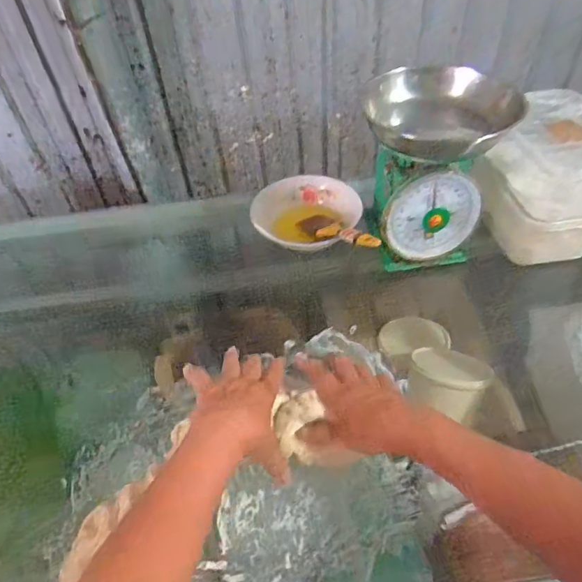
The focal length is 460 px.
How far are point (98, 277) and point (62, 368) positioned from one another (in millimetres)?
249

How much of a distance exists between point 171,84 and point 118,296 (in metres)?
0.561

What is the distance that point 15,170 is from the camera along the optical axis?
0.969 meters

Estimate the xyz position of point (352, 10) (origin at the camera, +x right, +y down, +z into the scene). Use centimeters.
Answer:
(11.5, -53.0, 86.3)

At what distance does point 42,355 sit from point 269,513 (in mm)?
933

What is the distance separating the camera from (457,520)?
44.8 centimetres

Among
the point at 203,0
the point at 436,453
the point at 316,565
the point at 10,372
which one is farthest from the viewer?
the point at 10,372

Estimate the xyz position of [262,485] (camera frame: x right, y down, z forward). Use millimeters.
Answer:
(-30, 206, 485)

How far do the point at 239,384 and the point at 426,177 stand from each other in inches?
14.31

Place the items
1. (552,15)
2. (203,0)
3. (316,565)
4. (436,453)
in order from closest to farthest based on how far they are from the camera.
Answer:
(436,453) → (316,565) → (203,0) → (552,15)

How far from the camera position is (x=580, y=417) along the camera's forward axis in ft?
3.384

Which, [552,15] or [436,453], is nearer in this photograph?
[436,453]

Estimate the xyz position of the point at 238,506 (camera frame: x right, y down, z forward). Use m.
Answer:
(-0.054, 0.221, 0.468)

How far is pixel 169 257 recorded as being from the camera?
46.69 inches

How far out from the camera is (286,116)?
39.02 inches

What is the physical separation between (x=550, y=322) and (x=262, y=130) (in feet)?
2.574

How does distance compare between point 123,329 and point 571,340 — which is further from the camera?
point 123,329

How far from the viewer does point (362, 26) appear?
89.1cm

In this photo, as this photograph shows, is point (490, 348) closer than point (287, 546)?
No

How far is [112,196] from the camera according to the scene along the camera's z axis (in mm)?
1043

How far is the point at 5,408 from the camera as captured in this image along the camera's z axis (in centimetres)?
117.6

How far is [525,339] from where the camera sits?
115.5cm

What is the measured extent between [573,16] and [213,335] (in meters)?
1.109
